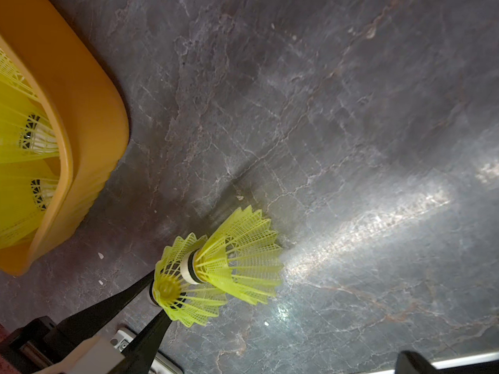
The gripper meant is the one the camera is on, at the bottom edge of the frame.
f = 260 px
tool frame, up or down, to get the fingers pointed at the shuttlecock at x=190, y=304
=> down
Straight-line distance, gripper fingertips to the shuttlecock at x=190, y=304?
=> 5.1 in
